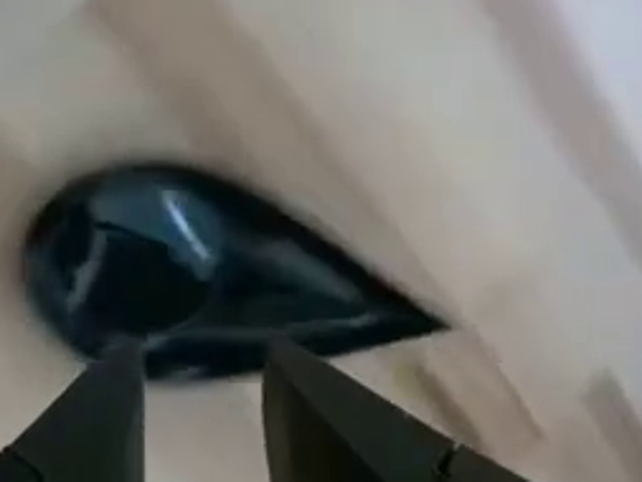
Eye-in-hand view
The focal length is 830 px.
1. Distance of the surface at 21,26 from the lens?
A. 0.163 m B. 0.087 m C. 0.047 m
A
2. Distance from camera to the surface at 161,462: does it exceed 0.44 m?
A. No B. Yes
A
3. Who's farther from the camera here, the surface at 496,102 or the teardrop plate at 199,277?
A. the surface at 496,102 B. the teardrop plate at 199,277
A
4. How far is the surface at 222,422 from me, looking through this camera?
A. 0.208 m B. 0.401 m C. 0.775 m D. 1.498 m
A
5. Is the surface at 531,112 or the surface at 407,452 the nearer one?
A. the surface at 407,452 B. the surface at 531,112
A
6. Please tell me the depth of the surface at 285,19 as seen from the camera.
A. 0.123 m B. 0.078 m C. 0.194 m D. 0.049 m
C
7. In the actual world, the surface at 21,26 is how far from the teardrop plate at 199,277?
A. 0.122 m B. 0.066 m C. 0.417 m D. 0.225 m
B
